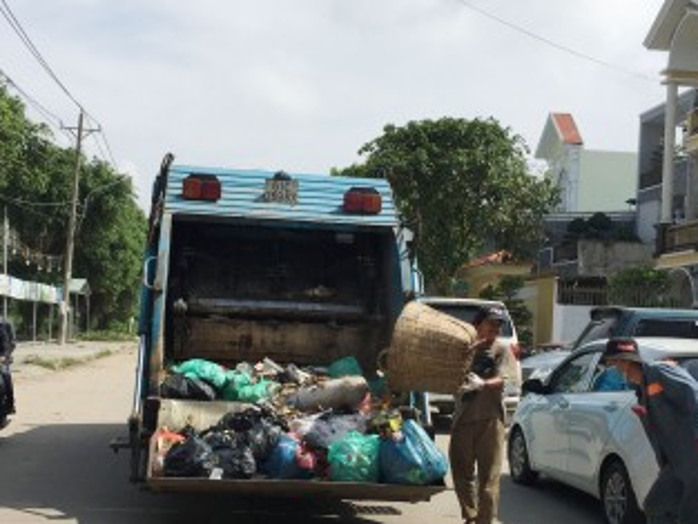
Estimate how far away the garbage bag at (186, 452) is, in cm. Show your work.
Edges: (163, 460), (215, 460)
Actual size ≈ 34.4 cm
Size in pixels = 215 − 163 = 52 px
Focal length ≈ 1050 px
Distance = focal length × actual size / size in pixels = 1050 × 34.4 / 52 = 694.6 cm
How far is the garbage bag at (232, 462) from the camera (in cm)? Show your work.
Edges: (214, 462), (256, 462)
Actual size ≈ 27.7 cm
Size in pixels = 256 − 214 = 42 px
Distance = focal length × actual size / size in pixels = 1050 × 27.7 / 42 = 692.5 cm
